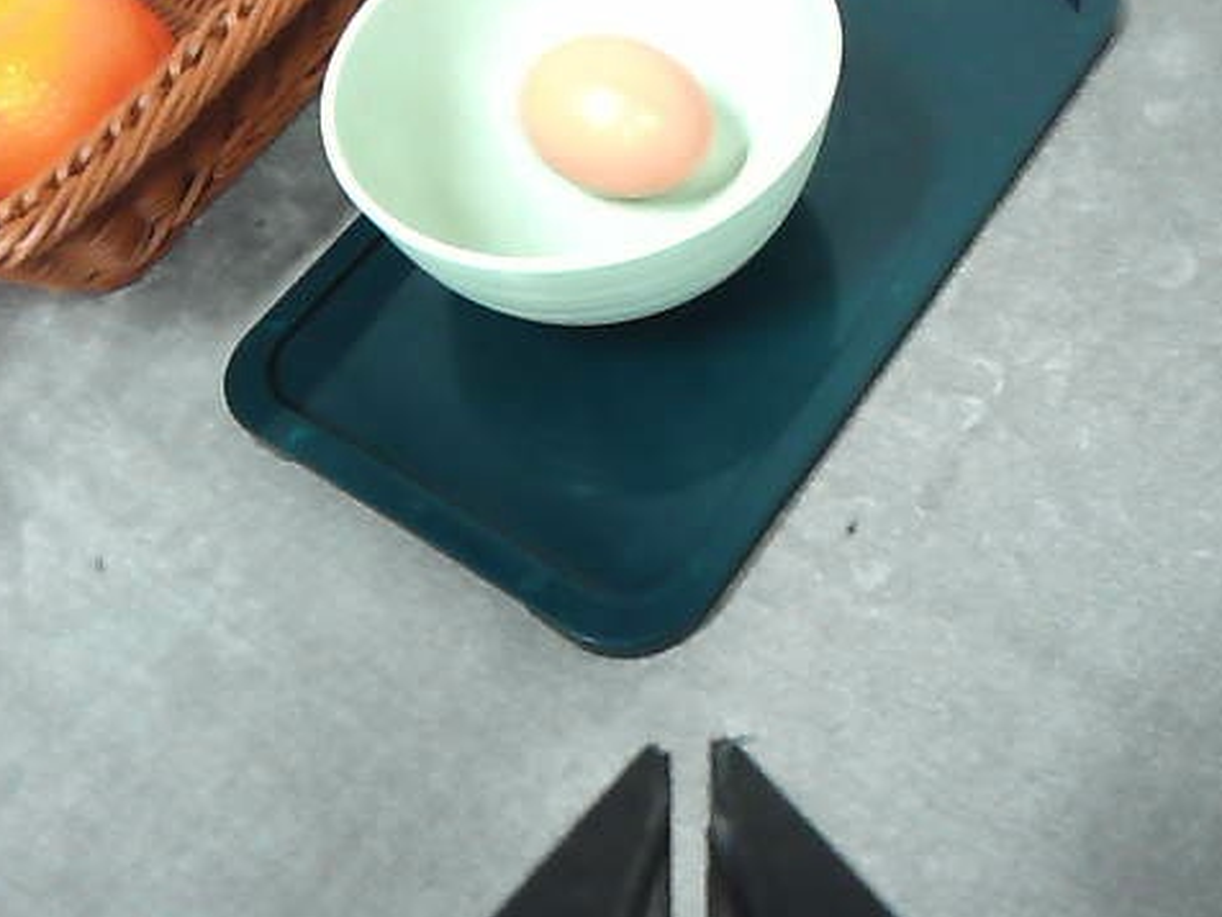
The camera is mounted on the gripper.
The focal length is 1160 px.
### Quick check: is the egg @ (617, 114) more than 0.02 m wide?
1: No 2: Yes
2

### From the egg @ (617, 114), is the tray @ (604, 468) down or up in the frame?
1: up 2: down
2

